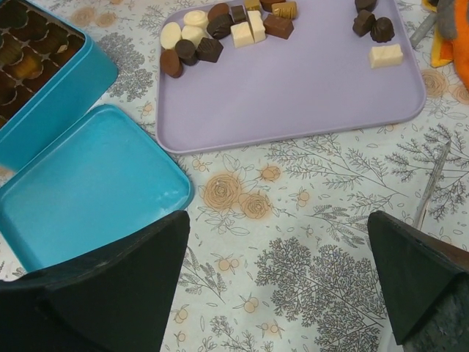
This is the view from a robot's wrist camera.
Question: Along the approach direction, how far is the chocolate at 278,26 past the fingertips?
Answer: 31.7 cm.

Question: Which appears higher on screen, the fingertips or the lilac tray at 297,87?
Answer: The lilac tray at 297,87.

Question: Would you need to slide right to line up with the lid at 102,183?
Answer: No.

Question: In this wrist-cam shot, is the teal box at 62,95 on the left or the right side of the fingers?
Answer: Left.

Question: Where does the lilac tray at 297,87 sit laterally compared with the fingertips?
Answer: 2.1 cm right.

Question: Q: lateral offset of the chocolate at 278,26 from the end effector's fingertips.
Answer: 0.2 cm left.

